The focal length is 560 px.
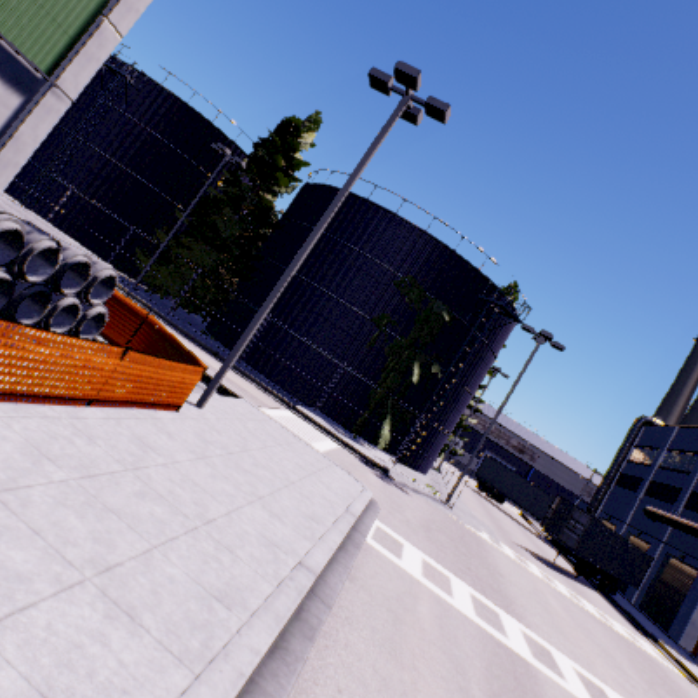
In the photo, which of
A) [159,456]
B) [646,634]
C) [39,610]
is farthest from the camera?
[646,634]

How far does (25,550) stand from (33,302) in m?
8.39

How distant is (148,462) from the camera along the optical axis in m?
8.55

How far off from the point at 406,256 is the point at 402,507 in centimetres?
1592

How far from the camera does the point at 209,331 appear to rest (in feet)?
120

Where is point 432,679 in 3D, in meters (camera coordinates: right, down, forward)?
(1.19, 4.61, 8.66)

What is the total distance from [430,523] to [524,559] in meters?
10.5

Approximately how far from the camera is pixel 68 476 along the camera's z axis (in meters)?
6.60

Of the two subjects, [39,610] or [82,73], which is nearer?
[39,610]

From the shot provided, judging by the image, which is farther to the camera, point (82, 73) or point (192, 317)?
point (192, 317)

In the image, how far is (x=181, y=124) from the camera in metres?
37.0

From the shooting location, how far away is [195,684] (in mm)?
4781

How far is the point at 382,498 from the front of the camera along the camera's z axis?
2001cm

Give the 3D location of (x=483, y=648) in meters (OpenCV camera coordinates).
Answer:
(2.56, 5.59, 11.54)

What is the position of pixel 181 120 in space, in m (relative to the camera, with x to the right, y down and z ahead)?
(-11.65, -15.99, 36.90)

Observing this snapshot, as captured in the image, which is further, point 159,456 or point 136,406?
point 136,406

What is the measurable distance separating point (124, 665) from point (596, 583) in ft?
139

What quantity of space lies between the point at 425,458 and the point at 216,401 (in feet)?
74.4

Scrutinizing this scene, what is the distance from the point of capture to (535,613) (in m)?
18.1

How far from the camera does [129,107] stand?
3610 cm

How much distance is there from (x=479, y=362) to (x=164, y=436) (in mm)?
28625

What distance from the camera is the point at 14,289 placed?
10626mm

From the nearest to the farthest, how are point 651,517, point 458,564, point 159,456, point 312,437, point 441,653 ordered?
point 159,456 < point 441,653 < point 458,564 < point 312,437 < point 651,517
